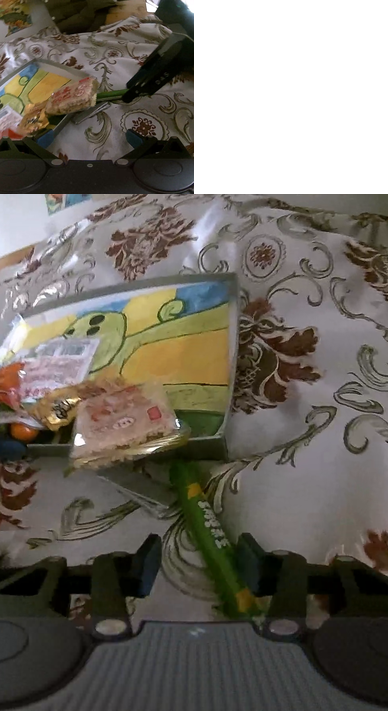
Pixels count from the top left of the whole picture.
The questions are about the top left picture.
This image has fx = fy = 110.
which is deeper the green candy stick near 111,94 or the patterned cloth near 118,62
That would be the patterned cloth.

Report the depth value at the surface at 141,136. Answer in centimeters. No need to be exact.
Maybe 10 cm.

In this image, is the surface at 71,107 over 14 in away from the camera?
No.

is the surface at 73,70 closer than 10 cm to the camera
No.

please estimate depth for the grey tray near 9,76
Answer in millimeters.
It's 274 mm away.

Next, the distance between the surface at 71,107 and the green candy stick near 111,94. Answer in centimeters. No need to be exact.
10 cm or so.

